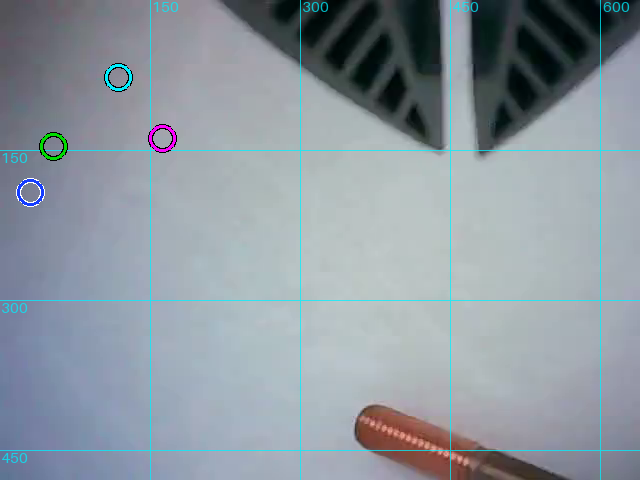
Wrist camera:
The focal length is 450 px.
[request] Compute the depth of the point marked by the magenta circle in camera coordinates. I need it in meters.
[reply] About 0.194 m from the camera.
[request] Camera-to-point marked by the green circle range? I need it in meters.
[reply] Depth: 0.181 m.
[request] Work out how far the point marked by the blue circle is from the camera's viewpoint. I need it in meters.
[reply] That's 0.179 m.
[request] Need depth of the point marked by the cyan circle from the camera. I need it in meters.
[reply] Its depth is about 0.189 m.
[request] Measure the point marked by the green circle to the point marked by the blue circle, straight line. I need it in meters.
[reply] ~0.020 m
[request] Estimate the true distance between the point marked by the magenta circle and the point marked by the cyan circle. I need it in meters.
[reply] Close to 0.029 m.
